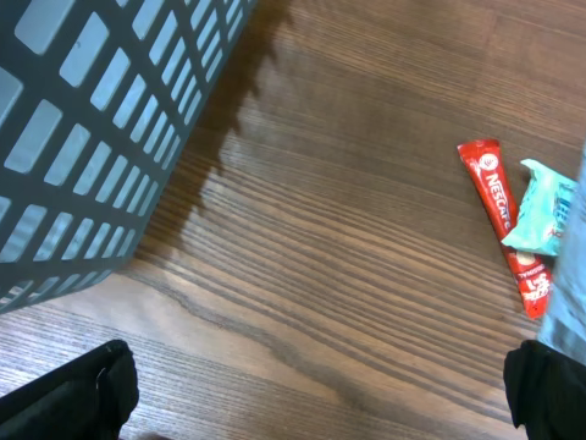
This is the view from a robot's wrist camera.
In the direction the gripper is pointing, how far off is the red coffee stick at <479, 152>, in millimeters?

254 millimeters.

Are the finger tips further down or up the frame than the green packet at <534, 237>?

Down.

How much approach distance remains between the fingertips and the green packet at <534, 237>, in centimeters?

20.0 centimeters.

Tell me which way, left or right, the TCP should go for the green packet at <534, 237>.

Right.

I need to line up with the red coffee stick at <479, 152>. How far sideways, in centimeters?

Right 12.7 centimeters.

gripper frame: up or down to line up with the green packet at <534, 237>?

Down.

